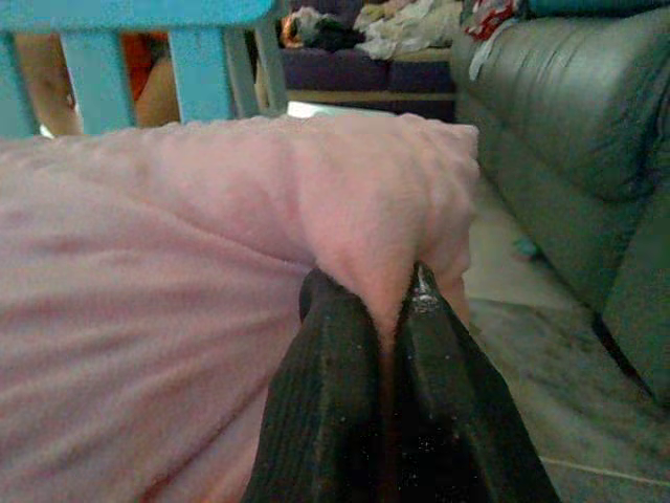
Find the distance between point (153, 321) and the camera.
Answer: 98mm
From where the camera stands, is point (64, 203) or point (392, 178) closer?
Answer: point (392, 178)
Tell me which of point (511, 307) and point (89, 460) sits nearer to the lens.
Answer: point (89, 460)
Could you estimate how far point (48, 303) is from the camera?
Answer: 98mm
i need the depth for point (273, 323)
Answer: 104mm
